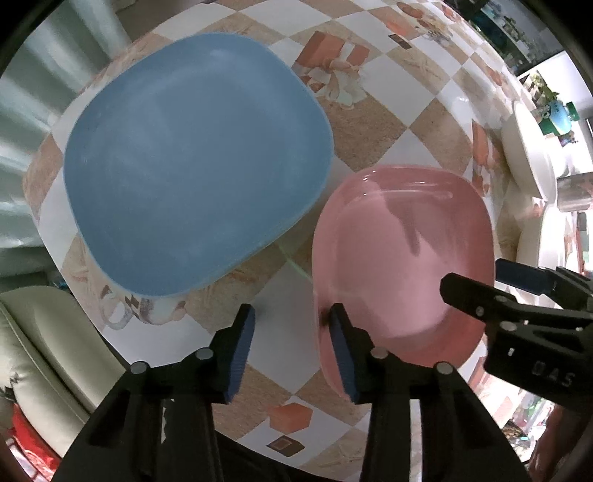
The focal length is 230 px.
[INFO] further back: the spot at (252, 253) or the spot at (314, 365): The spot at (314, 365)
[INFO] the spot at (254, 399) observed depth: 124 millimeters
[INFO] distance from camera to the spot at (174, 135): 109 millimeters
[INFO] spatial distance the spot at (323, 88) to the spot at (254, 399): 214 millimeters
[INFO] 3D distance between the spot at (262, 196) and the spot at (314, 365): 105 millimeters
